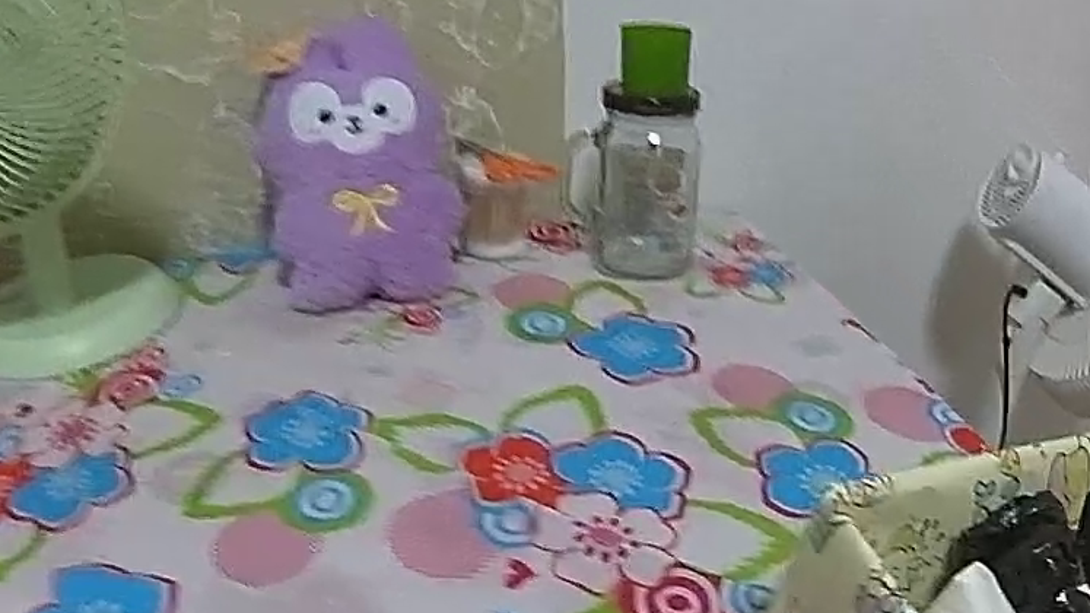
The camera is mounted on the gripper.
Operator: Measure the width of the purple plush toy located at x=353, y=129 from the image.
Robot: around 5.1 inches
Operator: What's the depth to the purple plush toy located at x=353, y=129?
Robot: around 24.3 inches
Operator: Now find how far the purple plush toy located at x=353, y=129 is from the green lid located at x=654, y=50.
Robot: around 8.7 inches
